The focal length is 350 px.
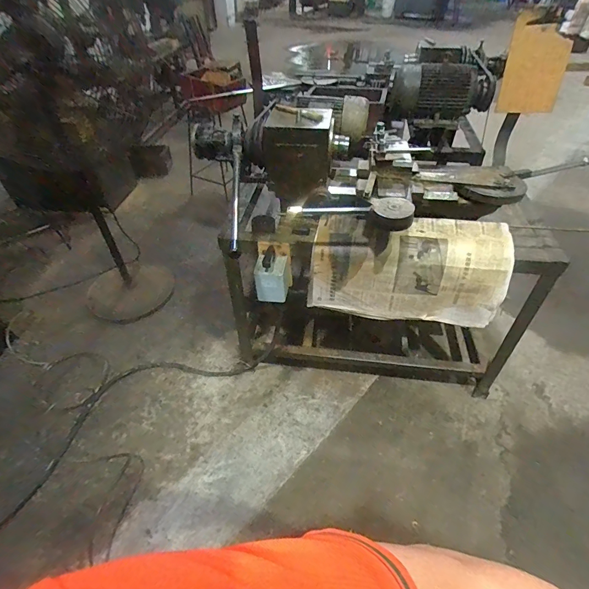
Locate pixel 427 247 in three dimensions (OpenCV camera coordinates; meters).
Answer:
(0.388, -0.137, 1.025)

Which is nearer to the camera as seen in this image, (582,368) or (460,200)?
(460,200)

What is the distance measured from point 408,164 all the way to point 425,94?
0.674 m

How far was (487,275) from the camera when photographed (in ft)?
3.358

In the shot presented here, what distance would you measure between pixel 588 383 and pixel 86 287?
2573 mm

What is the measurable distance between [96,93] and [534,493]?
315.9 centimetres

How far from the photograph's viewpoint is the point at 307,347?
156.1 centimetres

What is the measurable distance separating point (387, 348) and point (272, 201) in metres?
0.844

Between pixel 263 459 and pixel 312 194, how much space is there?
0.983 m

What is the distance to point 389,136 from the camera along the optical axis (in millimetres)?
1087

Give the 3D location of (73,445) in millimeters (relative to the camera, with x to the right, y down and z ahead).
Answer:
(-863, 590, 1375)

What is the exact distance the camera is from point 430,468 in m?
1.308

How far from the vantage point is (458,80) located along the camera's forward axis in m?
1.411

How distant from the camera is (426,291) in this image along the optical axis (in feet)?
3.560

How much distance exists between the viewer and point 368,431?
1410 millimetres

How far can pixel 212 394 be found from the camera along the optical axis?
5.087 ft

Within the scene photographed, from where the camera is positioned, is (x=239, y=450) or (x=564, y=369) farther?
(x=564, y=369)

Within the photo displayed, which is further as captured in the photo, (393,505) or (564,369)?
(564,369)

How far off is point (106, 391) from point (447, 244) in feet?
4.795

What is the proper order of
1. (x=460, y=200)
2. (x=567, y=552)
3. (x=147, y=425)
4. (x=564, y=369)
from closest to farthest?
(x=460, y=200)
(x=567, y=552)
(x=147, y=425)
(x=564, y=369)

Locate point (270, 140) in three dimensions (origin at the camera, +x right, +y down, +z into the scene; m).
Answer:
(-0.071, -0.449, 1.024)

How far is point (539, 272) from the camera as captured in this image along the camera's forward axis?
3.368 ft

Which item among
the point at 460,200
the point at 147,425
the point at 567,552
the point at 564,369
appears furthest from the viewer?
the point at 564,369
